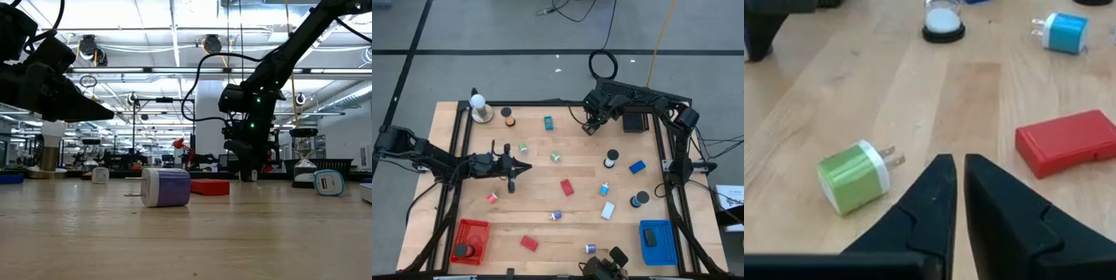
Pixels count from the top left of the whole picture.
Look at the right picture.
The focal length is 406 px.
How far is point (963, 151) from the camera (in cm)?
27.8
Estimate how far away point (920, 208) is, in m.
0.073
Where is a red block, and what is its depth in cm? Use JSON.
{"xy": [1071, 139], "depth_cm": 25.4}
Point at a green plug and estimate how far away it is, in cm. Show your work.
Position in the image: (853, 178)
Opposite edges: (850, 147), (876, 198)
Size in the image = sqrt((876 - 850)^2 + (198 - 147)^2) = 57 px
Real size: about 3.4 cm
Distance from the camera = focal length * real size / size in the image = 406 * 3.4 / 57 = 24.2 cm
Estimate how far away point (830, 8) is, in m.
0.533
